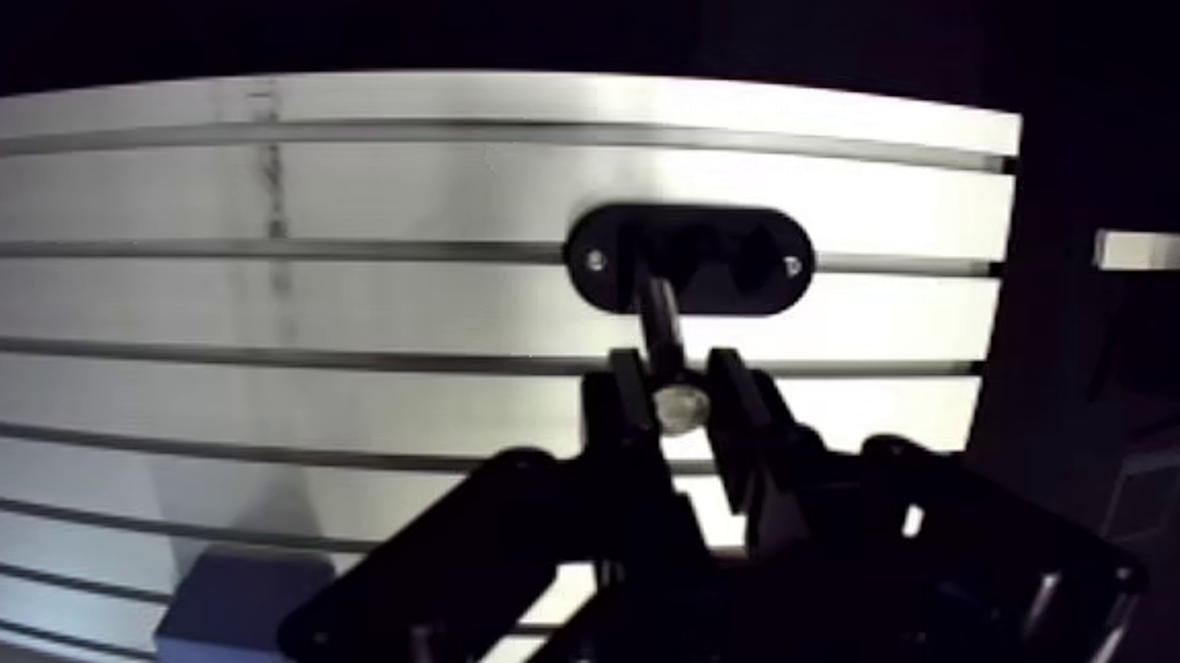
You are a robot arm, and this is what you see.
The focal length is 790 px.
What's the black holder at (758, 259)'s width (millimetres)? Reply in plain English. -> Close to 43 millimetres.
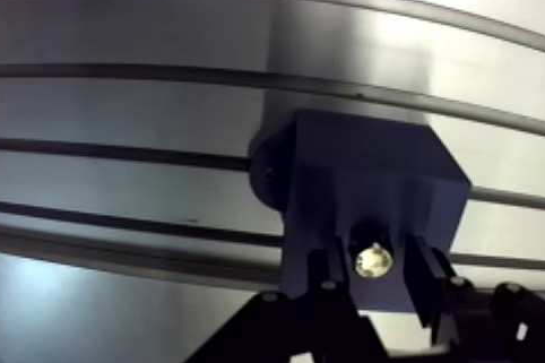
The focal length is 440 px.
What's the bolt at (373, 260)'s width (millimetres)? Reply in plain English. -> Close to 15 millimetres.
